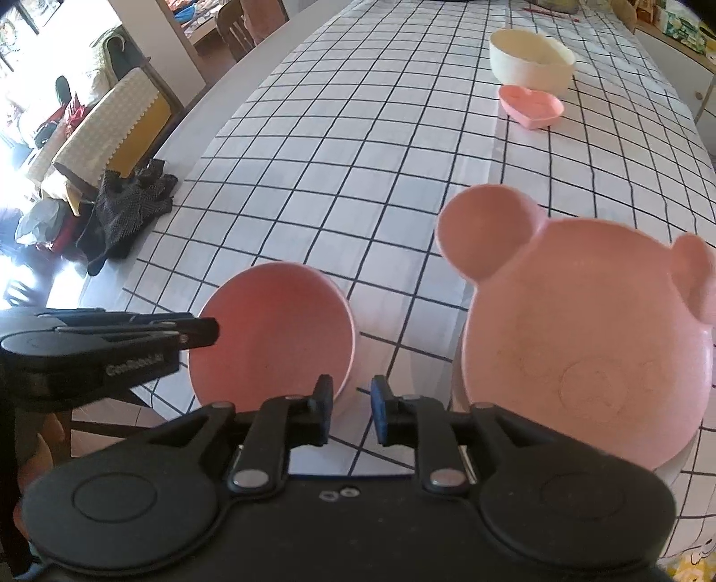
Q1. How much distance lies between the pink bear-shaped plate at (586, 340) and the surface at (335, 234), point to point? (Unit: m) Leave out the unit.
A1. 0.212

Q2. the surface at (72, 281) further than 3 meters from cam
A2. No

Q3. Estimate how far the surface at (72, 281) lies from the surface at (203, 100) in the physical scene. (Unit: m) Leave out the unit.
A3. 1.785

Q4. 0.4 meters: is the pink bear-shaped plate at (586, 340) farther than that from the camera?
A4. No

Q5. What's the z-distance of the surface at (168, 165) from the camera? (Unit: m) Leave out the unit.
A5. 0.388

